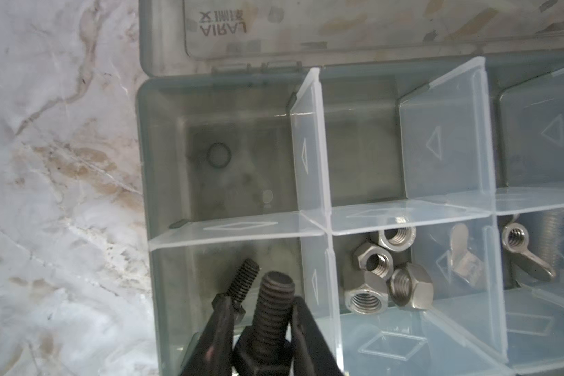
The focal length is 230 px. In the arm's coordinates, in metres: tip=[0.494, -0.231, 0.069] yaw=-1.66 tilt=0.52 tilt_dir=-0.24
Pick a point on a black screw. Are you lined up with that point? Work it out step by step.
Black screw: at (271, 318)
Spot straight below the gripper: (264, 308)
Error right in the image ≈ 0.002 m
Error up in the image ≈ 0.004 m
Image right, in the arm's axes = (cos(yaw), sin(yaw)) = (cos(-1.66), sin(-1.66)) = (-0.089, -0.996)
Image up, in the arm's axes = (-sin(yaw), cos(yaw)) = (0.996, -0.089)
Move = error right × image right + error up × image up = 0.002 × (-0.089, -0.996) + 0.004 × (0.996, -0.089) = (0.004, -0.002) m
Target = tip + move = (0.494, -0.231) + (0.004, -0.002) = (0.498, -0.233) m
Distance to move = √(0.004² + (-0.002)²) = 0.004 m
Lined up (within 0.02 m)? 0.004 < 0.02, so yes
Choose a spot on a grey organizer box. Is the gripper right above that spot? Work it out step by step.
Grey organizer box: at (292, 157)
Spot straight below the gripper: (264, 308)
Error right in the image ≈ 0.022 m
Error up in the image ≈ 0.064 m
Image right, in the arm's axes = (cos(yaw), sin(yaw)) = (cos(-1.66), sin(-1.66)) = (-0.089, -0.996)
Image up, in the arm's axes = (-sin(yaw), cos(yaw)) = (0.996, -0.089)
Move = error right × image right + error up × image up = 0.022 × (-0.089, -0.996) + 0.064 × (0.996, -0.089) = (0.062, -0.028) m
Target = tip + move = (0.494, -0.231) + (0.062, -0.028) = (0.556, -0.259) m
Distance to move = √(0.062² + (-0.028)²) = 0.068 m
Lined up (within 0.02 m)? 0.068 ≥ 0.02, so no
